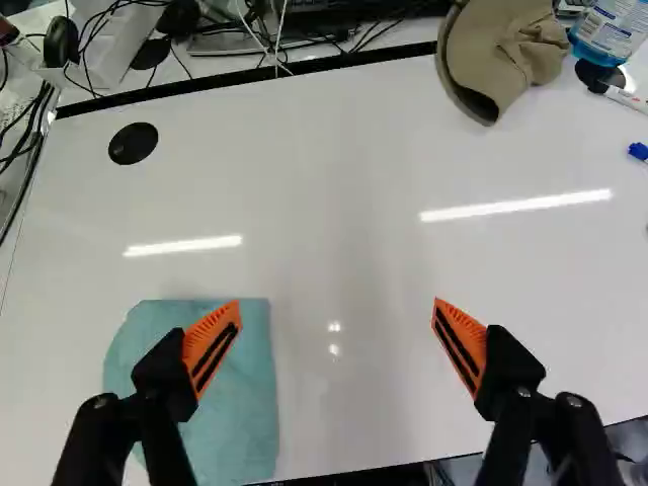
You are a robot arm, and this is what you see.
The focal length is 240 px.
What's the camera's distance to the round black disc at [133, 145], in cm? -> Around 41.1 cm
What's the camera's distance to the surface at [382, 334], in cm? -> Around 30.0 cm
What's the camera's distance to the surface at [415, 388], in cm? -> Around 28.0 cm
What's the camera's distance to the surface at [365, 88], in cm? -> Around 41.8 cm
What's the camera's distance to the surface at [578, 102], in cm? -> Around 38.2 cm
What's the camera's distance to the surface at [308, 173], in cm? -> Around 37.5 cm
